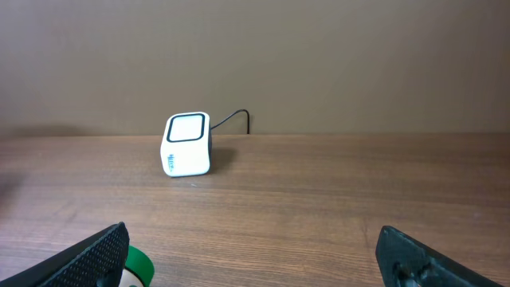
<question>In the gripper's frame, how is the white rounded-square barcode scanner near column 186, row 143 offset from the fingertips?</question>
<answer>0.125 metres to the left, then 0.131 metres down, then 0.365 metres forward</answer>
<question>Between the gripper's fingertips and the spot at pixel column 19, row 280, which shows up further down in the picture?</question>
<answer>The spot at pixel column 19, row 280</answer>
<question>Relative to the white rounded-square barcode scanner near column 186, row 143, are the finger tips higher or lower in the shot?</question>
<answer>Lower</answer>
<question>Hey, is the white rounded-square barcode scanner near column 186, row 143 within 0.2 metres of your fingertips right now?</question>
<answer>Nope</answer>
